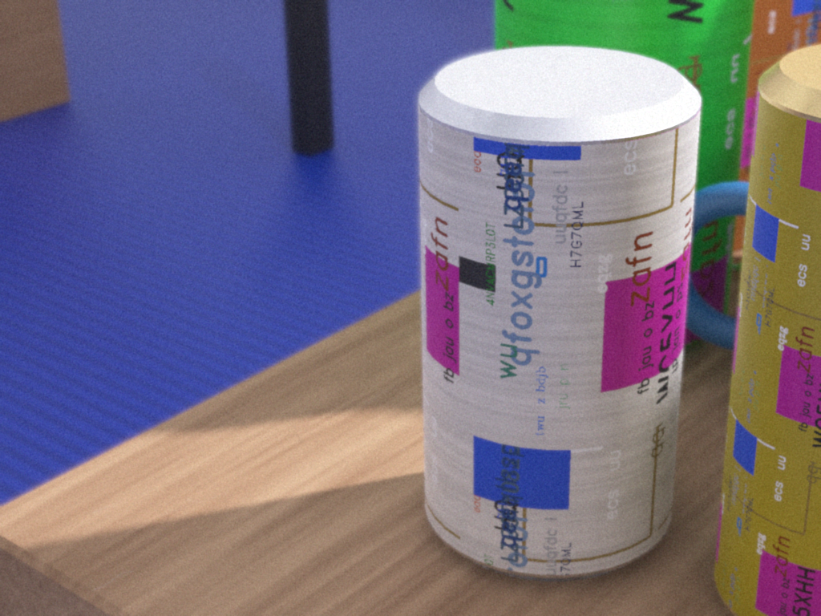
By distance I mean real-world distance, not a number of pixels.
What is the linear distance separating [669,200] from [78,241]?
6.776 feet

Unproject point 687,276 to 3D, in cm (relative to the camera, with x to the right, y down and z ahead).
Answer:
(6.7, -0.8, 34.1)

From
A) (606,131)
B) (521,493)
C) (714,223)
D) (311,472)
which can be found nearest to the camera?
(606,131)

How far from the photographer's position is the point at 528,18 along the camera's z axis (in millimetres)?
425

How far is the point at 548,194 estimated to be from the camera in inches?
12.16

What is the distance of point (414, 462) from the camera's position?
0.411 m

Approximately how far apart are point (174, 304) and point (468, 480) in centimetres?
175.9

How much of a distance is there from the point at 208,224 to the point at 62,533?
1993 mm

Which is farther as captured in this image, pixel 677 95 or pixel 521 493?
pixel 521 493

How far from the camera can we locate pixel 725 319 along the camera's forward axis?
43.6cm

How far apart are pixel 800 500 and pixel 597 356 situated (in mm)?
55

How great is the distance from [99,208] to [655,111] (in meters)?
2.195

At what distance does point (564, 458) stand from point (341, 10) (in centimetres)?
341.6

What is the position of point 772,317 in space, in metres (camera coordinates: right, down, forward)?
(0.077, 0.002, 0.301)

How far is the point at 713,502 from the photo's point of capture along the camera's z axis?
38.9 cm

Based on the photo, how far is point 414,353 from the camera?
0.472 meters

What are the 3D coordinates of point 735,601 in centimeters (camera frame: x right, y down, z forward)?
(7.7, 7.0, 33.6)

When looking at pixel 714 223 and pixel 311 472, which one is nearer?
pixel 311 472

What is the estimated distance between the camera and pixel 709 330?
43.6 cm

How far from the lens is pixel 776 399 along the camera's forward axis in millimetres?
307

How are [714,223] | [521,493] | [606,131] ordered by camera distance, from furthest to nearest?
[714,223] > [521,493] > [606,131]

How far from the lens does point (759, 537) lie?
1.059ft

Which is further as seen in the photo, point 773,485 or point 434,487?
point 434,487
